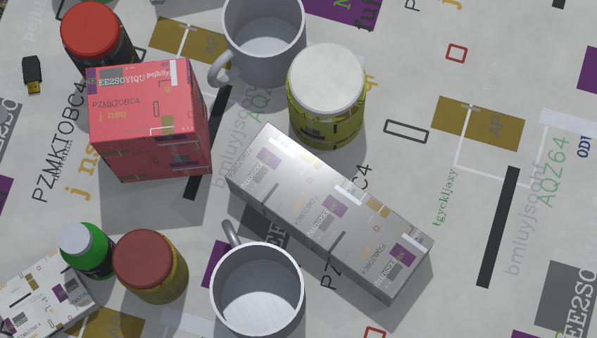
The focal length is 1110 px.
The box seen at column 148, row 120 is how far from the camera? No need to be exact. Tell me briefly. Answer: 101 centimetres.
How far from the camera would you say the jar seen at column 96, row 37 is? No need to be exact. Tell me briefly. Answer: The jar seen at column 96, row 37 sits about 106 centimetres away.
Let me know the depth of pixel column 284, row 67. No need to be exact. Tell me briefly. Answer: 113 centimetres from the camera.
what is distance between the box seen at column 148, row 120 and the jar seen at column 96, row 37
No need to be exact. Tell me briefly. Answer: About 11 centimetres.
What's the depth to pixel column 131, row 170? No need to be exact. Tell me briefly. Answer: That's 112 centimetres.
What is the distance between the camera and pixel column 53, row 268? No need to be exact. Tell me briefly. Answer: Estimated at 112 centimetres.
Looking at this photo, what's the depth of pixel column 283, row 77? No need to be exact. Tell me briefly. Answer: Somewhere near 116 centimetres.
